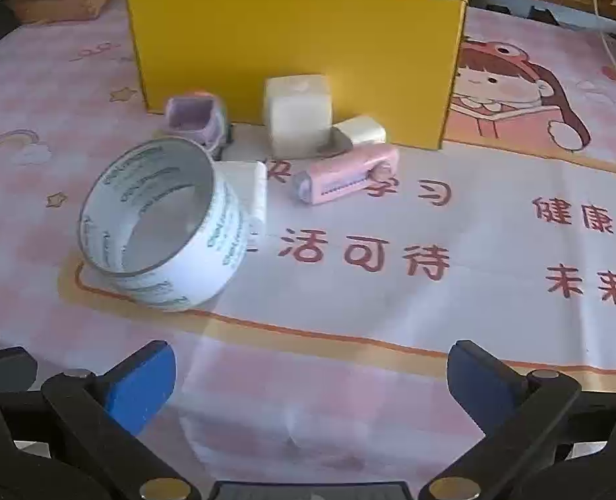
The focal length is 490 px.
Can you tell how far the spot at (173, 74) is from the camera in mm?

350

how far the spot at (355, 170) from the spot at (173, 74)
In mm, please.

164

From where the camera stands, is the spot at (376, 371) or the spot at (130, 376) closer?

spot at (130, 376)

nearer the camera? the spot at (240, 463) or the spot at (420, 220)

spot at (240, 463)

